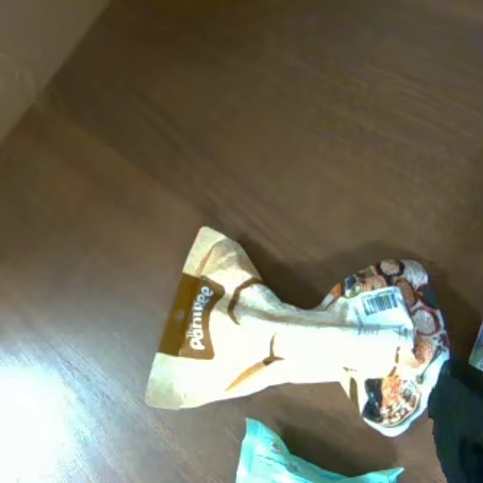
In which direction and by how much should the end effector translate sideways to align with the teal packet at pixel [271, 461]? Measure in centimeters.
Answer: right: 5.0
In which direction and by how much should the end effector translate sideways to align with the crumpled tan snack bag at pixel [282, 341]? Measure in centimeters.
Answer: right: 6.0
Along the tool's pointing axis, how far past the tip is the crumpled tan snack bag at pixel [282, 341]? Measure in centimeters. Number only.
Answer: 20.9
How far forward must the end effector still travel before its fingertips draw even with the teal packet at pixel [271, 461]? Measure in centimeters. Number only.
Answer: 15.5
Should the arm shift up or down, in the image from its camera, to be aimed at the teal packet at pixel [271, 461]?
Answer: down
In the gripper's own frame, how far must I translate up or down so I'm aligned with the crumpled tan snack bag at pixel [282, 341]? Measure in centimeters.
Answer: down: 16.4
